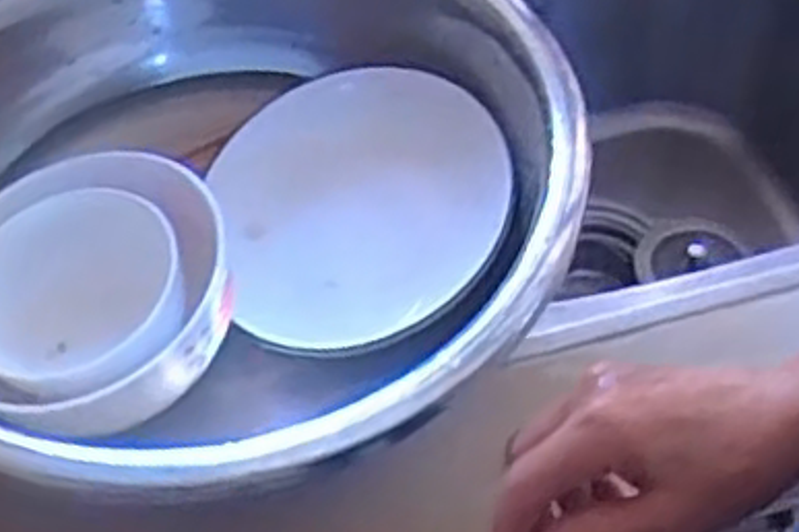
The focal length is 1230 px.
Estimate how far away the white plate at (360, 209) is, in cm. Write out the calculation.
Opposite edges: (206, 184), (513, 184)
Actual span ≈ 16.8 cm
Apparent span = 513 - 206 = 307 px
Depth = focal length · actual span / apparent span = 1230 · 16.8 / 307 = 67.3 cm
